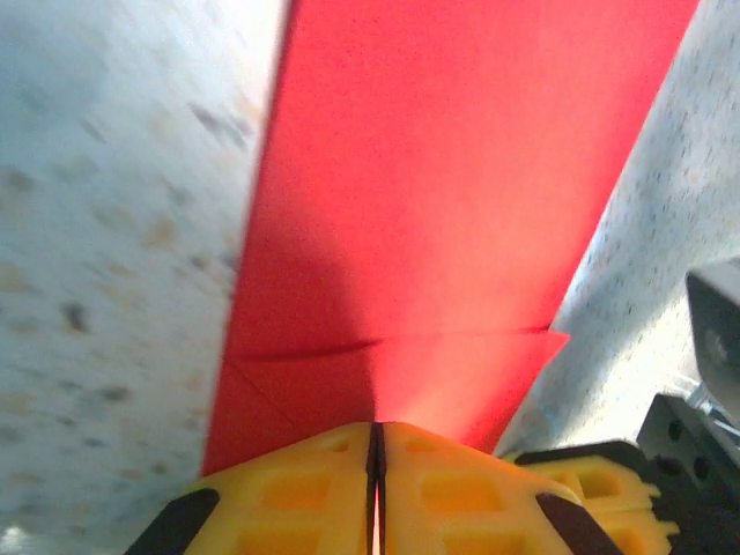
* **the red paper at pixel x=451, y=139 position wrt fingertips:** right: 0 inches, up: 2 inches and forward: 0 inches
